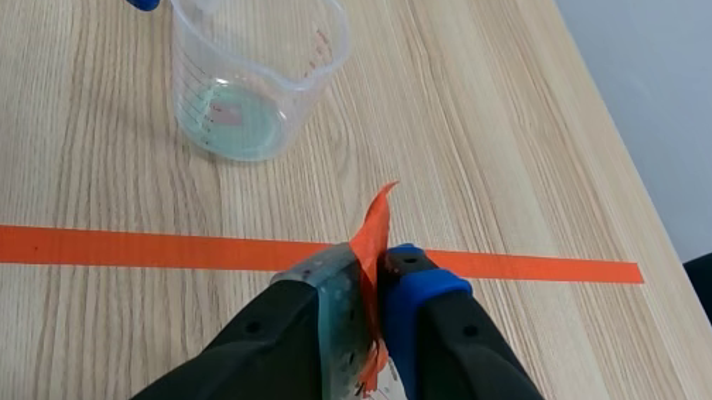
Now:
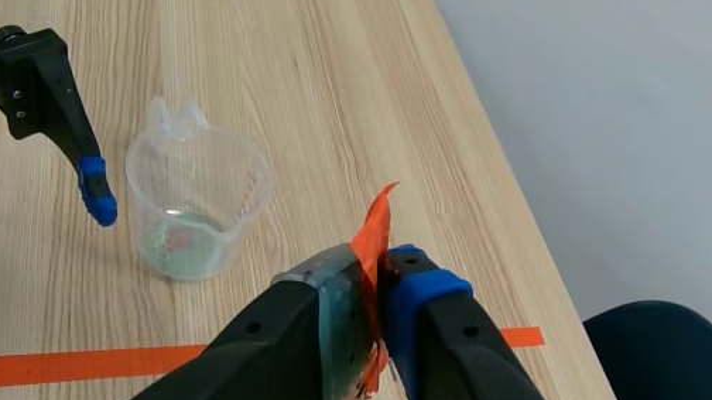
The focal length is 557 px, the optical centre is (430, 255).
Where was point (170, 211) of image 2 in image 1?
[217, 78]
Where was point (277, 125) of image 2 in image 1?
[341, 6]
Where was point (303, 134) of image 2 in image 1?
[369, 21]
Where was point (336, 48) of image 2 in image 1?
out of view
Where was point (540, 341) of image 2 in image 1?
[639, 279]
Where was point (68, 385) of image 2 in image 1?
[85, 270]
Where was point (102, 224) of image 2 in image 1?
[141, 2]
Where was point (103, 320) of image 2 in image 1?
[132, 196]
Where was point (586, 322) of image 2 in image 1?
[688, 265]
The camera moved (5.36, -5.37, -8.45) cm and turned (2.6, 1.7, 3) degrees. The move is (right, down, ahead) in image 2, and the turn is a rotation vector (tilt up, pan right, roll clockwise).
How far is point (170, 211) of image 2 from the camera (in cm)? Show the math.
In image 1: (217, 78)
Lens distortion: small
With the camera's turn undone = (217, 78) rotated by (-2.6, -1.7, -3) degrees = (192, 115)
Disparity in y = 115 - 211 = -96 px
Pixels from centre = 115 - 255 = -140 px
Depth = (focal length * move down - pixels from centre * move ahead) / disparity = (557 * (-5.37) - (-140) * (-8.45)) / (-96) = (-2991.09 - 1183) / (-96) = -4174.09 / (-96) = 43.5 cm
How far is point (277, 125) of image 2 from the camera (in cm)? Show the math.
In image 1: (341, 6)
Lens distortion: small
With the camera's turn undone = (341, 6) rotated by (-2.6, -1.7, -3) degrees = (314, 40)
Disparity in y = 40 - 125 = -85 px
Pixels from centre = 40 - 255 = -215 px
Depth = (focal length * move down - pixels from centre * move ahead) / disparity = (557 * (-5.37) - (-215) * (-8.45)) / (-85) = (-2991.09 - 1816.75) / (-85) = -4807.84 / (-85) = 56.6 cm
